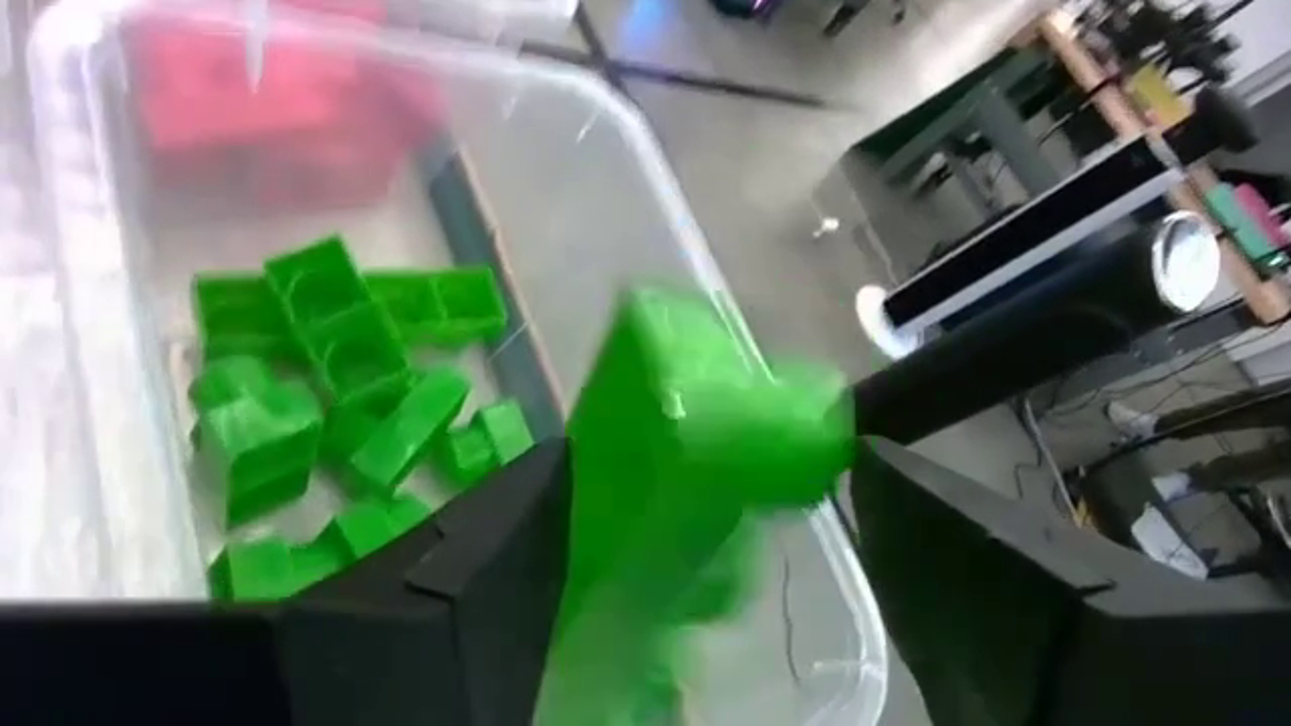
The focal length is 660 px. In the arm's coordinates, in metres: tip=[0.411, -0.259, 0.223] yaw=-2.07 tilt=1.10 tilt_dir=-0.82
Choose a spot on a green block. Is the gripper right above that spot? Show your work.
Green block: pixel (686, 434)
Where the gripper would land: (705, 477)
Gap right in the picture ≈ -0.012 m
Gap up in the picture ≈ -0.002 m
Picture right, in the arm's axes = (cos(yaw), sin(yaw)) = (cos(-2.07), sin(-2.07)) = (-0.479, -0.878)
Picture up, in the arm's axes = (-sin(yaw), cos(yaw)) = (0.878, -0.479)
Move = gap right × picture right + gap up × picture up = -0.012 × (-0.479, -0.878) + (-0.002) × (0.878, -0.479) = (0.004, 0.011) m
Goal = tip + move = (0.411, -0.259) + (0.004, 0.011) = (0.415, -0.248) m
Length of the move = √(0.004² + 0.011²) = 0.012 m
Lined up (within 0.02 m)? 0.012 < 0.02, so yes
